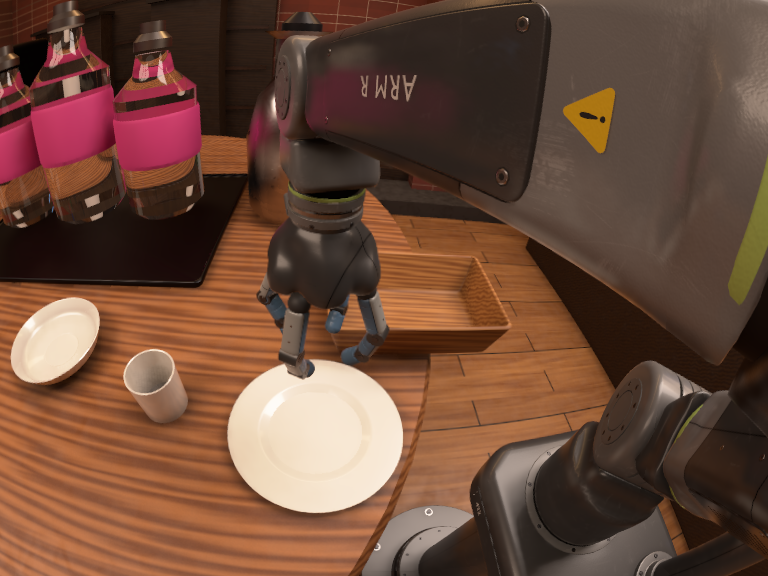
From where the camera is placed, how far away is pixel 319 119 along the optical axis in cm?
16.7

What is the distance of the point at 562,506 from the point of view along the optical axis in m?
0.311

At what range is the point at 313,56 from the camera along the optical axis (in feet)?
0.524

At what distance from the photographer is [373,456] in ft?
1.543

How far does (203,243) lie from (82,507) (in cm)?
65.2

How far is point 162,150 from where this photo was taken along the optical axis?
74.1 centimetres

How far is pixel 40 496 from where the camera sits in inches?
11.63

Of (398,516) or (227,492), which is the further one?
(398,516)

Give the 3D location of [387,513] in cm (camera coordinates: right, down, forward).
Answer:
(0.5, 30.8, 42.7)

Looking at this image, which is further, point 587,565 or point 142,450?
point 142,450

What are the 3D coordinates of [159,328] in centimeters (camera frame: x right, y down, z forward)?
(-43.1, 7.8, 59.8)

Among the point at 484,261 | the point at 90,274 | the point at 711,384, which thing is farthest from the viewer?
the point at 484,261

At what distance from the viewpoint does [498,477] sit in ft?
1.286

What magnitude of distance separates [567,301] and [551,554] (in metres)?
2.001

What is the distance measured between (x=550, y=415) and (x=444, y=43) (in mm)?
1683

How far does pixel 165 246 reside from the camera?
0.783 m

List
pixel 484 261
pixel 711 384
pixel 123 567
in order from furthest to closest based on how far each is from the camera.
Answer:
pixel 484 261, pixel 711 384, pixel 123 567

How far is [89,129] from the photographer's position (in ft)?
2.223

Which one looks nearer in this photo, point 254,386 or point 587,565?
point 587,565

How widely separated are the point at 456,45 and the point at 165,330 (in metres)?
0.695

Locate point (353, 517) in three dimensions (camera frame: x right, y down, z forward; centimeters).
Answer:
(-4.0, 30.2, 40.7)

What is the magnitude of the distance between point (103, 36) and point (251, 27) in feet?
4.341

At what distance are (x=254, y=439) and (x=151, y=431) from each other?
17.2 centimetres
